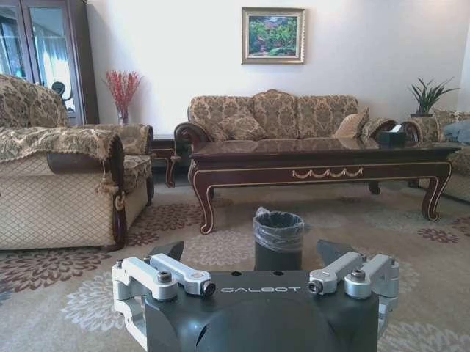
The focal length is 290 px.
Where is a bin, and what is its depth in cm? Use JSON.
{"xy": [279, 237], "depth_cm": 121.0}
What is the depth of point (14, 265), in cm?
145.4
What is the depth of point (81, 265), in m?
1.45
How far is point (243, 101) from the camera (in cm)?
342.2
